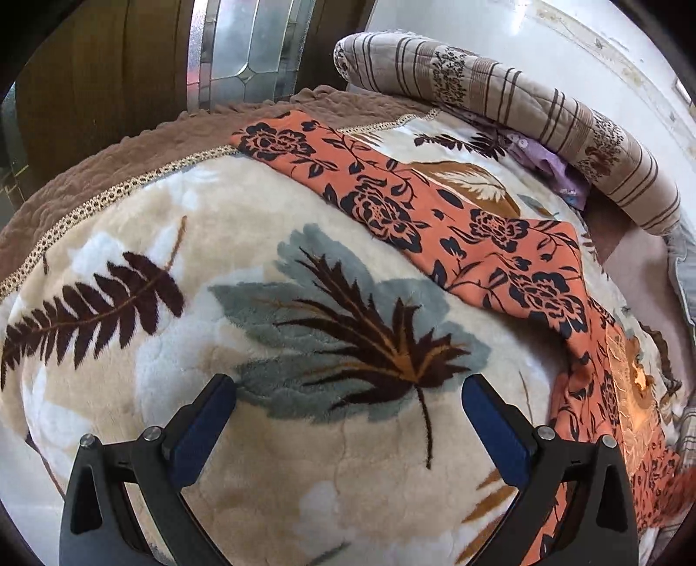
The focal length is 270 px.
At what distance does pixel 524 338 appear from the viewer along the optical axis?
180mm

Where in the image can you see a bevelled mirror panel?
(247,47)

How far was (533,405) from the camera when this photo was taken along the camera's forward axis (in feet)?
0.492

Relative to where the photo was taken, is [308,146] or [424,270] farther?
[308,146]

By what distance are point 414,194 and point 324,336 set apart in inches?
6.69

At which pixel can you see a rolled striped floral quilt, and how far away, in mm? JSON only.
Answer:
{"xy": [513, 113], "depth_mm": 292}

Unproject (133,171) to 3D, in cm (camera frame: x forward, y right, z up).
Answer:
(15.7, -18.6, 11.1)

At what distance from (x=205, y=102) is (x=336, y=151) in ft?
1.776

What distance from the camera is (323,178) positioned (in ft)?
0.650

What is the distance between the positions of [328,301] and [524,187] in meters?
0.427

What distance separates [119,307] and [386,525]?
0.173 meters

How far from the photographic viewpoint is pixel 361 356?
0.131 metres

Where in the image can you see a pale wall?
(500,31)

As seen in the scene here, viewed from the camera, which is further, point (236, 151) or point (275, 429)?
point (236, 151)

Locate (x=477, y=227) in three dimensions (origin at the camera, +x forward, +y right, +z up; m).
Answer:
(0.236, 0.129, 0.071)

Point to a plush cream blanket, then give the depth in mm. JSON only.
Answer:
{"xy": [173, 330], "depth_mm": 110}

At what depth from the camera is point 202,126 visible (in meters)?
0.216

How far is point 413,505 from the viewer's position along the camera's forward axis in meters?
0.097

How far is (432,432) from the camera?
120mm

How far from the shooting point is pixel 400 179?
241 mm

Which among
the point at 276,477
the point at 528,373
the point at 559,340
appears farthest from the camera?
the point at 559,340
